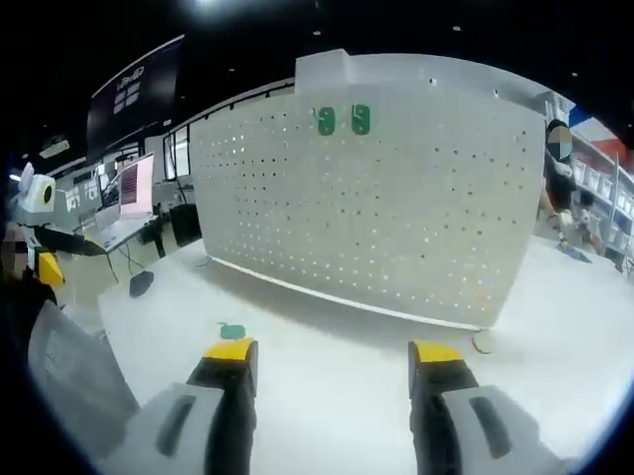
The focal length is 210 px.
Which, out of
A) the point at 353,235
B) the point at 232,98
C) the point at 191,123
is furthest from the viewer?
the point at 191,123

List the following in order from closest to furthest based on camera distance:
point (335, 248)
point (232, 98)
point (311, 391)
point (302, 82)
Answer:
point (311, 391), point (335, 248), point (302, 82), point (232, 98)

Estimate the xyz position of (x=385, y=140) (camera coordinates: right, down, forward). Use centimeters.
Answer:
(8.9, -12.9, 24.7)

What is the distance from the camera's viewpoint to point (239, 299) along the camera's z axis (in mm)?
393

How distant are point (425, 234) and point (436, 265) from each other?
0.174 ft

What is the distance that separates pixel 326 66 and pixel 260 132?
9.426ft

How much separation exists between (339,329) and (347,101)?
34.8 cm

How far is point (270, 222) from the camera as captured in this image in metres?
0.39

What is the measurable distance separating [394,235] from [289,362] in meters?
0.24

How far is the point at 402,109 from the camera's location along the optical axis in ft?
0.72

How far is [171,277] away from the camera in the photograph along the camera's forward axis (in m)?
0.46

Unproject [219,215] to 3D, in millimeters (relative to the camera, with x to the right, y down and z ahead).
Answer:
(-233, -54, 464)

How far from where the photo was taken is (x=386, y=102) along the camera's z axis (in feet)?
0.74

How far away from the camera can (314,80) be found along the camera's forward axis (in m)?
2.34

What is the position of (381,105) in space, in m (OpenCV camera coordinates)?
(0.082, -0.176, 0.230)

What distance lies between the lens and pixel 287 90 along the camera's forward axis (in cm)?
328.5

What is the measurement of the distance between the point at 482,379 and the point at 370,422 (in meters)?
0.18

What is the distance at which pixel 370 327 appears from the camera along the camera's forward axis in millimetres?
318

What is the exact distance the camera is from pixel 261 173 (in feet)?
1.19

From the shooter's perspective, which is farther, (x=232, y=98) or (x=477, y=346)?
(x=232, y=98)

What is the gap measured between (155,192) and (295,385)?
505.8 centimetres

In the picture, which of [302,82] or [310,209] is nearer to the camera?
[310,209]
